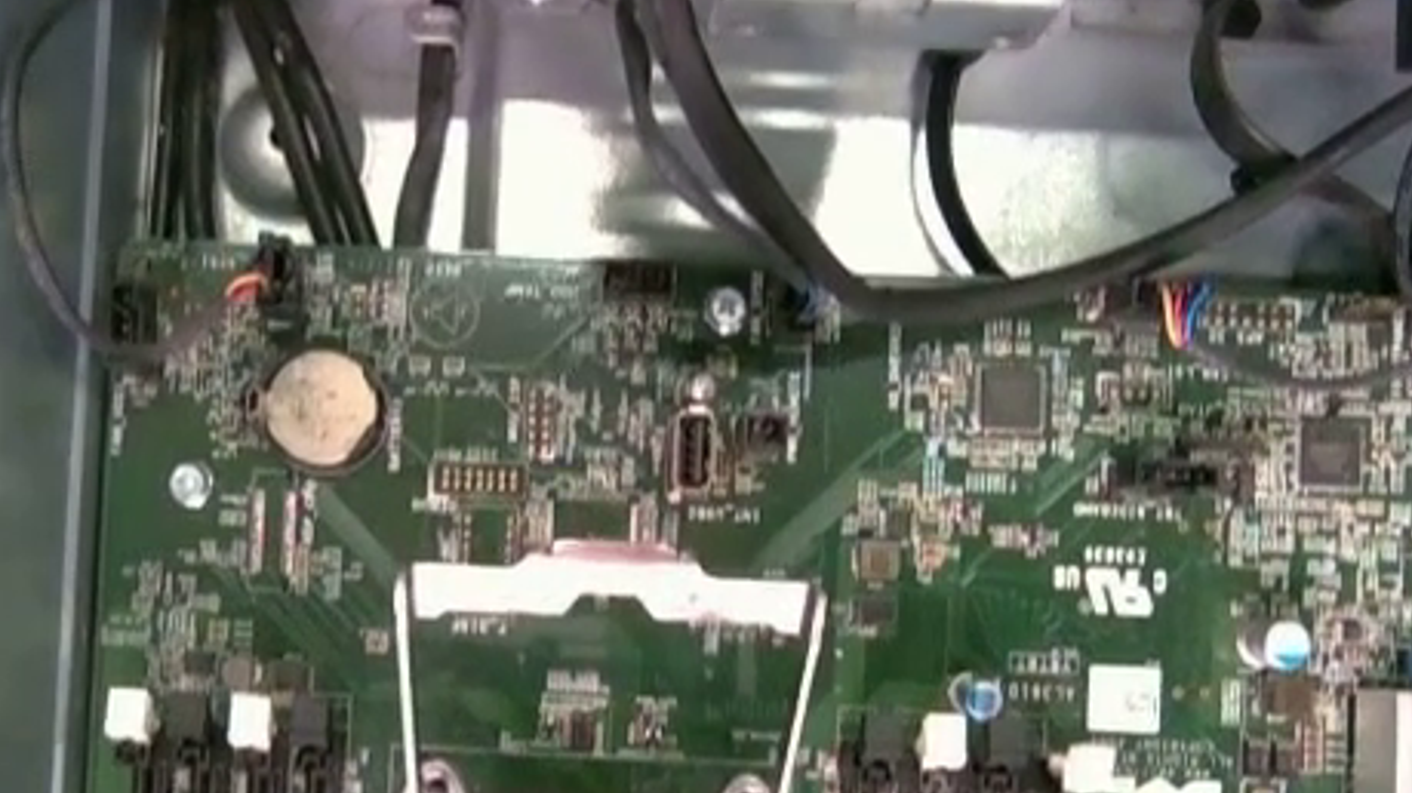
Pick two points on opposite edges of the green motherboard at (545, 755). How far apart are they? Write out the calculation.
True size ~ 22.5 cm
Opposite edges: (89, 747), (1378, 771)
Size in the image = sqrt((1378 - 89)**2 + (771 - 747)**2) = 1289 px
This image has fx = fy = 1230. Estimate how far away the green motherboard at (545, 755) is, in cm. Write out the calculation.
Depth = focal length * true size / size in the image = 1230 * 22.5 / 1289 = 21.5 cm
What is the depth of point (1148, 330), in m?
0.22
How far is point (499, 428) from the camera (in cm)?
21.9
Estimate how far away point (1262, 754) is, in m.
0.21
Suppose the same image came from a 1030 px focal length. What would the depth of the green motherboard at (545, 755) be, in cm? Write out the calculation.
Depth = focal length * true size / size in the image = 1030 * 22.5 / 1289 = 18.0 cm
